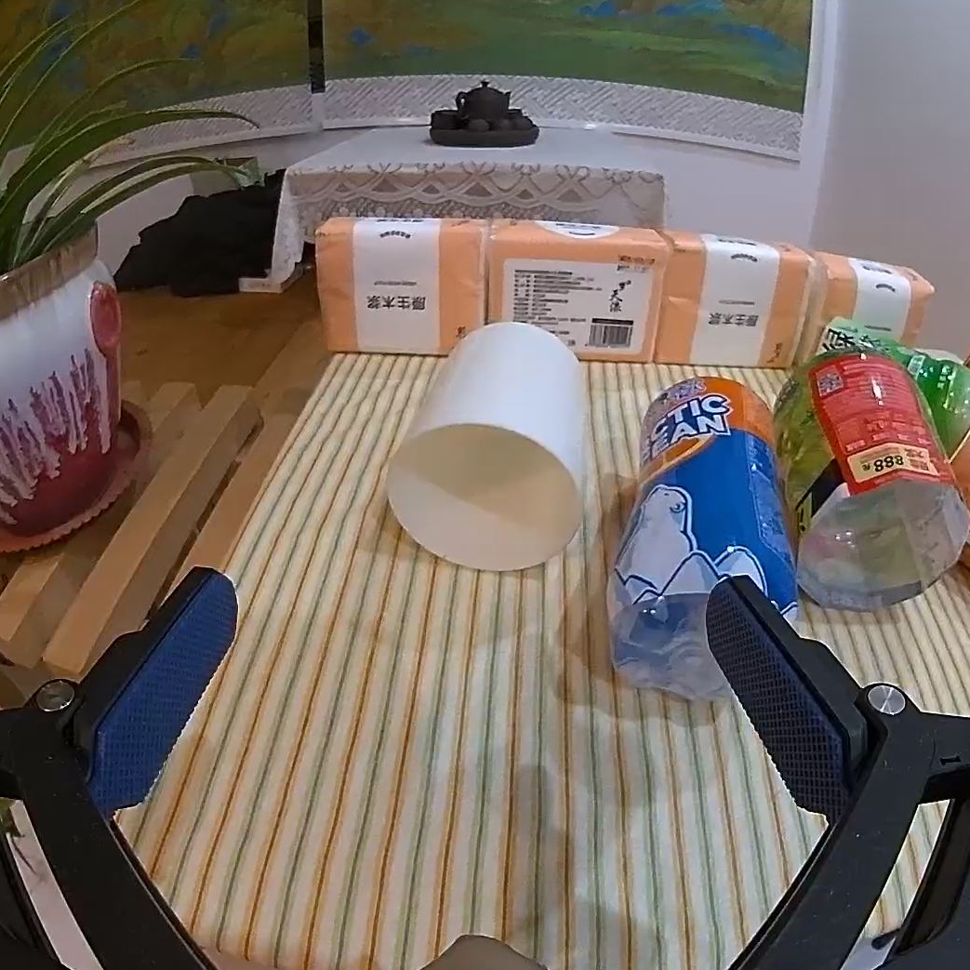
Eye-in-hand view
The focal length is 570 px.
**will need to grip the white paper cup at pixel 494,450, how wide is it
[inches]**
2.8 inches

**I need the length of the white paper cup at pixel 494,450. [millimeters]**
109 millimeters

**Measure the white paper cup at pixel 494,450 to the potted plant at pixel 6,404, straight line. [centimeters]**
22.0 centimeters

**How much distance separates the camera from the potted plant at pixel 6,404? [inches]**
7.7 inches

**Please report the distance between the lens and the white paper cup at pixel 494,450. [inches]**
8.0 inches

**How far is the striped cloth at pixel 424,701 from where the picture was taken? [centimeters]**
18.2 centimeters

